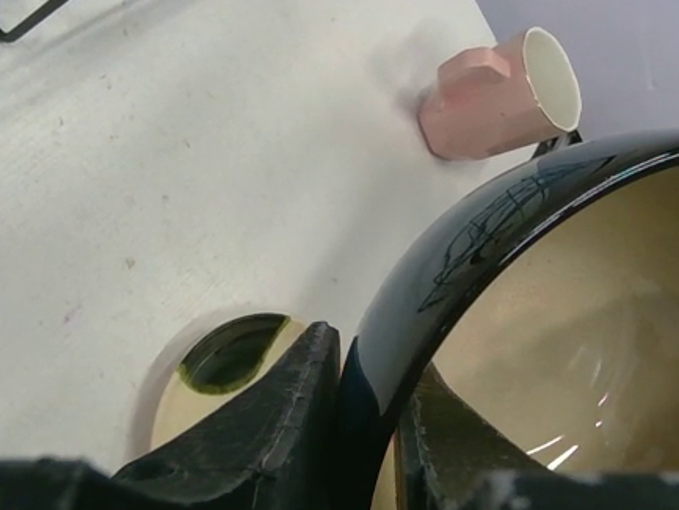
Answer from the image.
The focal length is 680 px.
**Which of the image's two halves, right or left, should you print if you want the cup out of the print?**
left

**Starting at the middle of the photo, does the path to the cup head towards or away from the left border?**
away from

